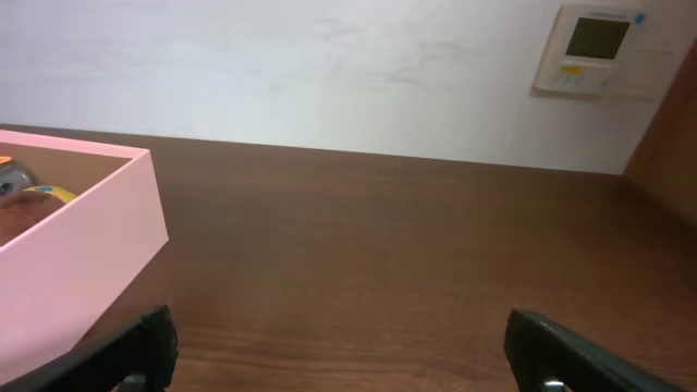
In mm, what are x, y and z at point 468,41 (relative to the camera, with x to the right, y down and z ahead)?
(186, -230, 529)

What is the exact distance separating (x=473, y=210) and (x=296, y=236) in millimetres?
252

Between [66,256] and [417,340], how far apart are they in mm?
271

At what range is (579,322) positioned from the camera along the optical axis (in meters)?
0.33

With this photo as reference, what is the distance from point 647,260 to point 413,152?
0.35 metres

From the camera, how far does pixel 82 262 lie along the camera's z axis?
25.6cm

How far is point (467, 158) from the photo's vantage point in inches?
24.89

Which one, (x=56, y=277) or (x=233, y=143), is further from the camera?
(x=233, y=143)

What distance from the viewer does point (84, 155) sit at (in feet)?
1.07

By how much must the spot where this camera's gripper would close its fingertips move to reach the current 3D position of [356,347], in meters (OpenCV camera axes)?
(0.009, 0.089, 0.190)

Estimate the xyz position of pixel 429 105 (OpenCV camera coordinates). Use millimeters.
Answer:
(138, -148, 580)

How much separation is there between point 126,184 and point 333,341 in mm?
217

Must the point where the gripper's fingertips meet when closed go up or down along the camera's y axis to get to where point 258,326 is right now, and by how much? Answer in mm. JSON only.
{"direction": "down", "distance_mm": 74}

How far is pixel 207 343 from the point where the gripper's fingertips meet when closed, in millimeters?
224

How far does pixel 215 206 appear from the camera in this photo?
434 mm

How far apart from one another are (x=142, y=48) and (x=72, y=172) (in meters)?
0.28

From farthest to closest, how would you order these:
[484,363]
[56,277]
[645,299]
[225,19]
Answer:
1. [225,19]
2. [645,299]
3. [484,363]
4. [56,277]

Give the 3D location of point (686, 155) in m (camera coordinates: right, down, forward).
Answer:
(0.529, -0.062, 0.543)

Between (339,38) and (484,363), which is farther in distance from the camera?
(339,38)

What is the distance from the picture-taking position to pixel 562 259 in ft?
1.36

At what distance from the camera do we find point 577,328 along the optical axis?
1.070 feet

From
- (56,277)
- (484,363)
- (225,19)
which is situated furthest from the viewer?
(225,19)

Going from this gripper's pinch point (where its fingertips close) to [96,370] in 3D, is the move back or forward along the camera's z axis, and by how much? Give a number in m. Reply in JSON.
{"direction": "back", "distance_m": 0.030}

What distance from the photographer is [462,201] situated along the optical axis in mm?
510

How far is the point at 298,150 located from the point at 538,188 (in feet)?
1.31

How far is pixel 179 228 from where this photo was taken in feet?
1.29

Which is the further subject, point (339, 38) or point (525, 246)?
point (339, 38)
